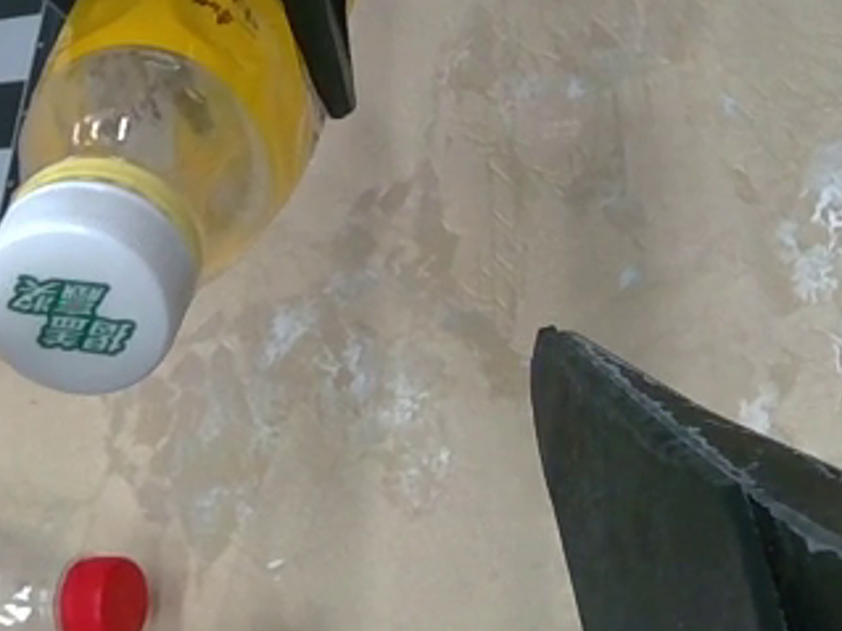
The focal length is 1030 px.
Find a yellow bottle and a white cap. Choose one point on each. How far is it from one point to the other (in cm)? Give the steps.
Yellow bottle: at (172, 122), depth ≈ 17.5 cm
White cap: at (85, 273), depth ≈ 14.5 cm
Offset in the image plane ≈ 2.5 cm
Depth offset = 17.5 − 14.5 = 3.0 cm
Distance = √(offset in the image plane² + depth offset²) = √(2.5² + 3.0²) = 3.9 cm
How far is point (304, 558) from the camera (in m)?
0.368
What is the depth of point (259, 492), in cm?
38.5
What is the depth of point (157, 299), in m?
0.147
